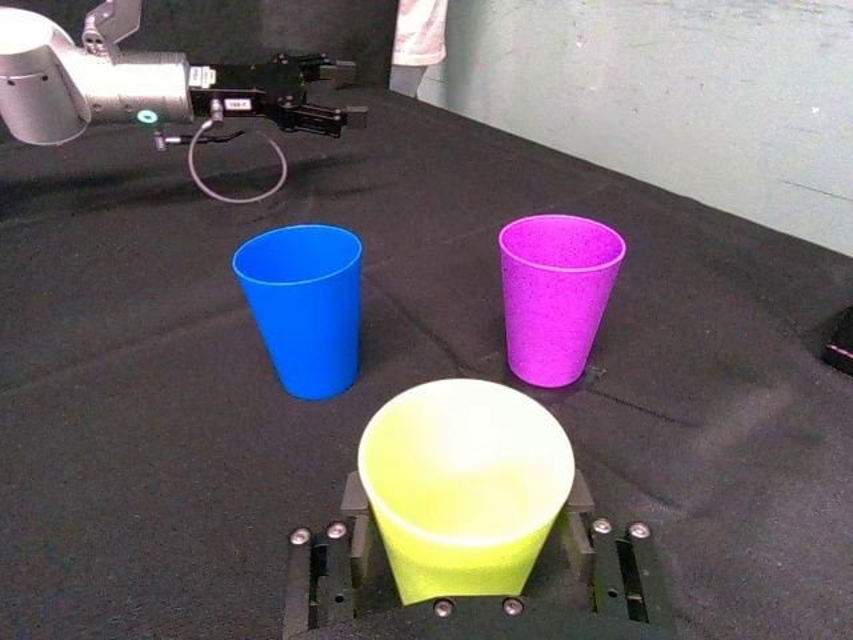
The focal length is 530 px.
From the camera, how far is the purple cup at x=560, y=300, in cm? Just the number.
25.6
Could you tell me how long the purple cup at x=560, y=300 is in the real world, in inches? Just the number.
3.8
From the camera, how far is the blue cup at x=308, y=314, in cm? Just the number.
25.1
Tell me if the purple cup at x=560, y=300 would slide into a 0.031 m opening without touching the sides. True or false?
false
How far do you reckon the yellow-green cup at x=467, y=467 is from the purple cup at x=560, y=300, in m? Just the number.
0.106
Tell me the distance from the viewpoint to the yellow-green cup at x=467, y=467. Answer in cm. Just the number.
18.7
